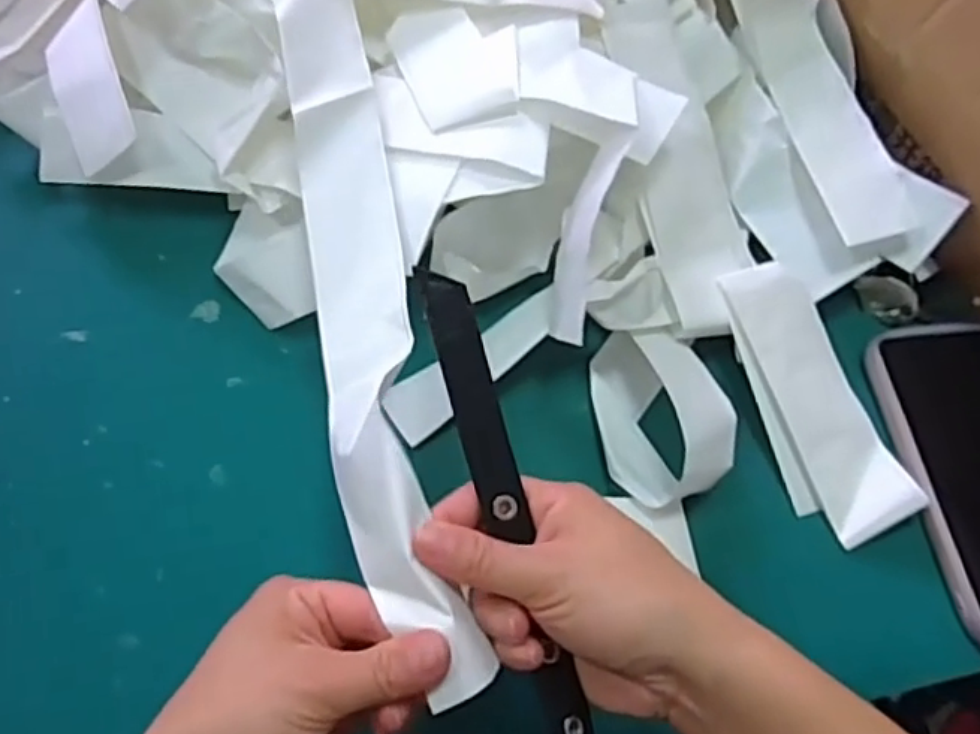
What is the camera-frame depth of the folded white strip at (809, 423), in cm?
43.6
